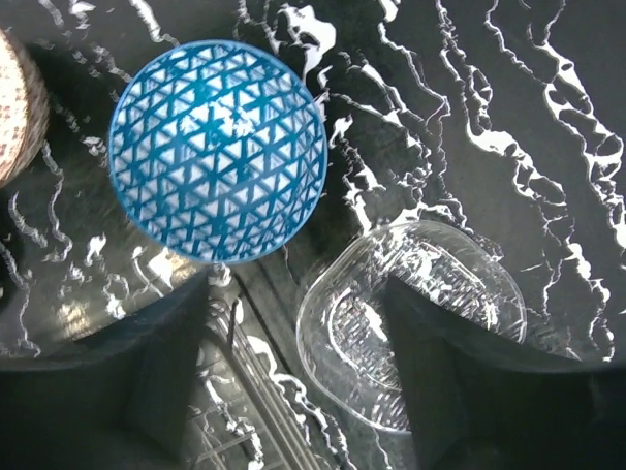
**Question:** If the blue bowl seen at (190, 193) were picked up and set down at the beige patterned bowl seen at (7, 111), which way would it have moved across the image: left or right?
**Answer:** left

**Question:** In the image, does the beige patterned bowl seen at (7, 111) appear up or down from the blue bowl seen at (190, 193)?
**Answer:** up

**Question:** Can you tell me whether moving the gripper 1.7 in forward would leave its fingertips short of the blue bowl seen at (190, 193)? Yes or no?
**Answer:** yes

